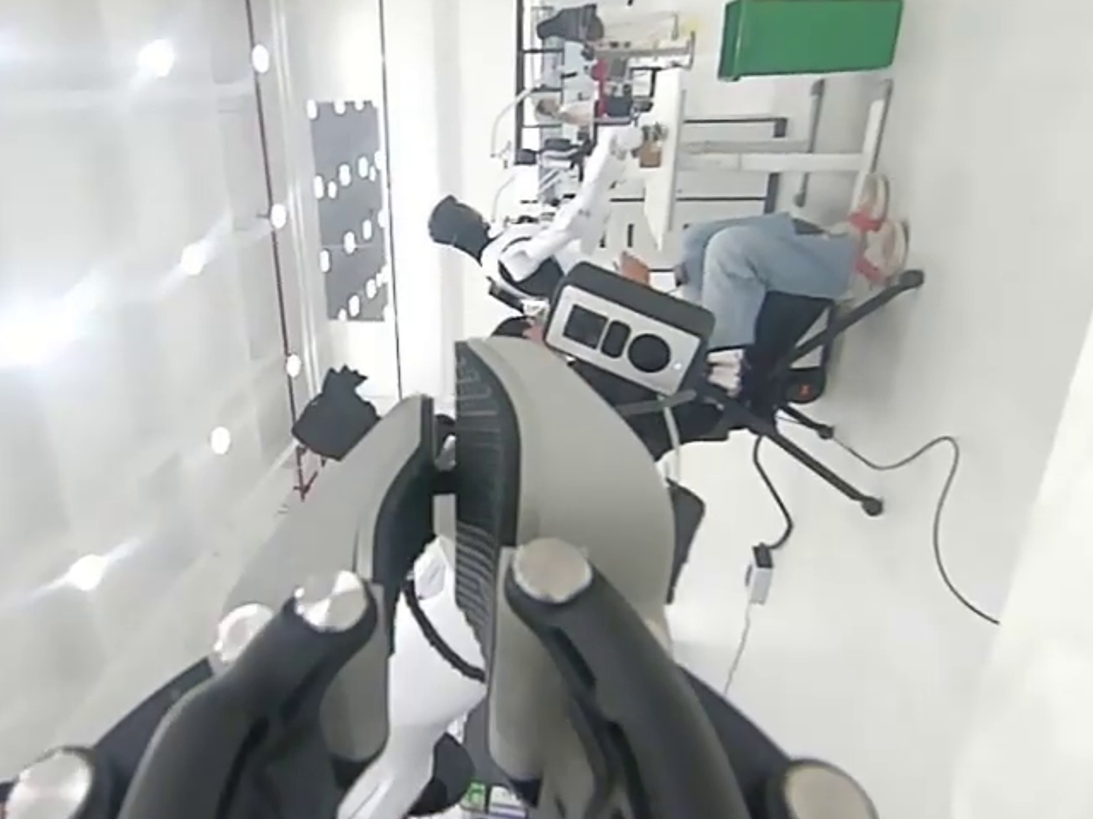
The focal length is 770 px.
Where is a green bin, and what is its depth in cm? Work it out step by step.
Location: (772, 36)
Endpoints: (722, 37), (897, 37)
Size in the image = 897 − 722 = 175 px
Real size ≈ 50.3 cm
Depth = focal length × real size ÷ size in the image = 770 × 50.3 ÷ 175 = 221.3 cm
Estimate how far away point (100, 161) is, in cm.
561.6
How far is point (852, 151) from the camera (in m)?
2.48
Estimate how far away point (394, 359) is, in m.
7.86
